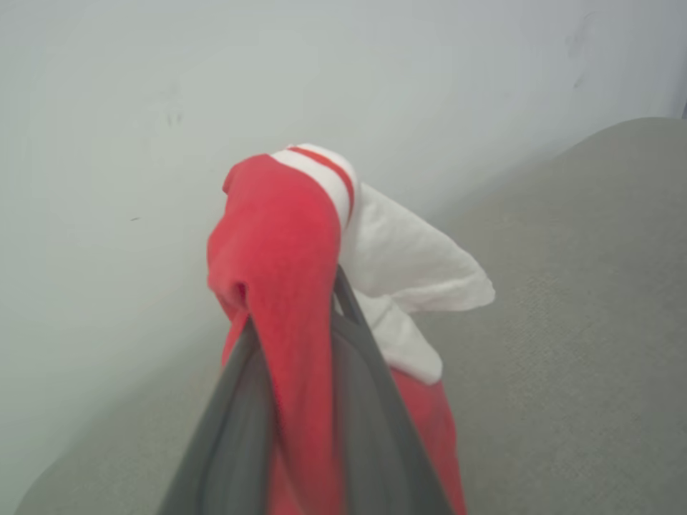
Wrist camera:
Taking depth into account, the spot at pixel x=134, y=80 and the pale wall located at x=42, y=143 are 12.3cm apart.
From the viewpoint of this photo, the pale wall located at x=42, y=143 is 35.0cm away.
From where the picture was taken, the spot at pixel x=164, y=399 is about 41.0cm away.
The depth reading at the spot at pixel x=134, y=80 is 36.0cm.
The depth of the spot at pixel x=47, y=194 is 37.5cm.
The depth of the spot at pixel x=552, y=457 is 27.3cm.
